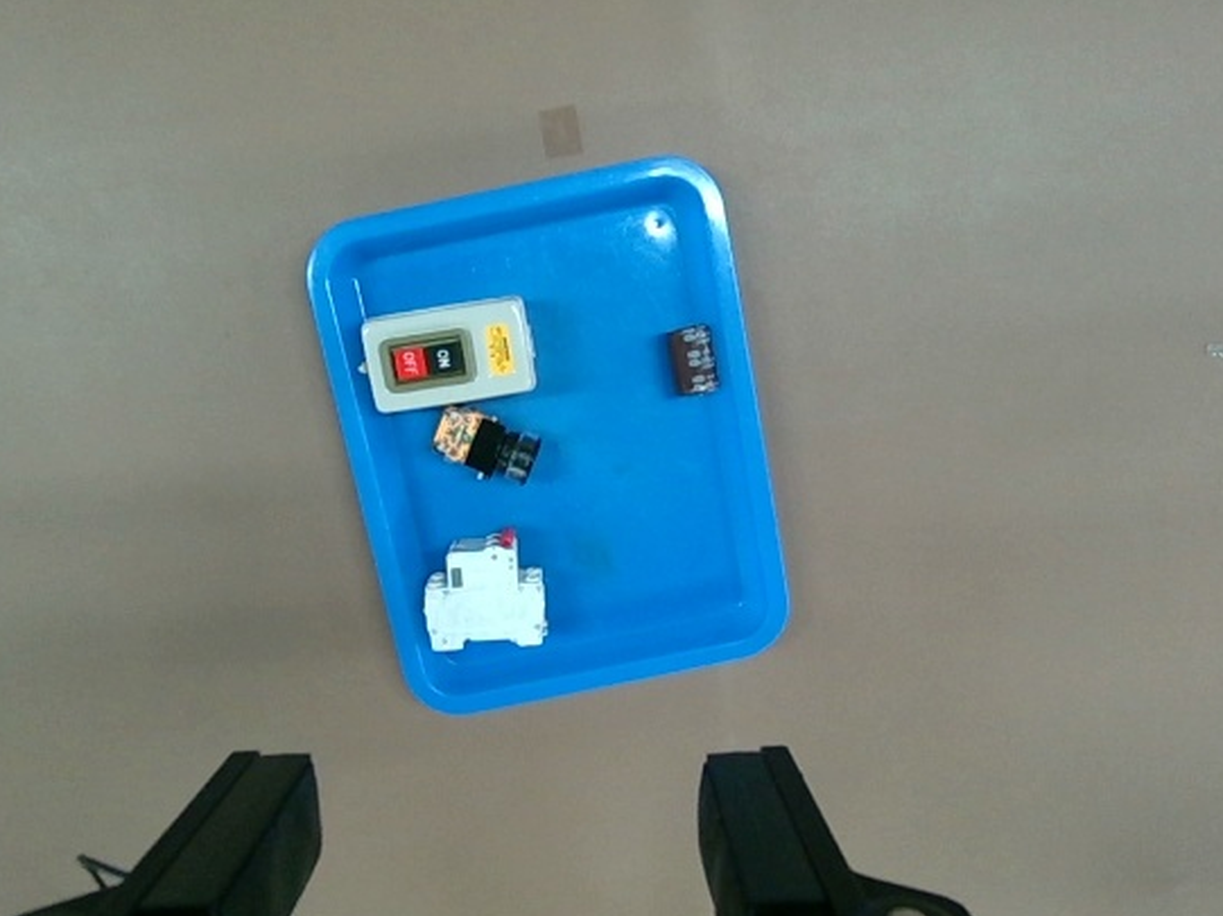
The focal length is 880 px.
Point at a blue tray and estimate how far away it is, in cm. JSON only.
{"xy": [645, 523], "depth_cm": 60.5}
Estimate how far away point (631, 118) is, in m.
0.55
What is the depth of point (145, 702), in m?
0.62
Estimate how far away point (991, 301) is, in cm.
58.3
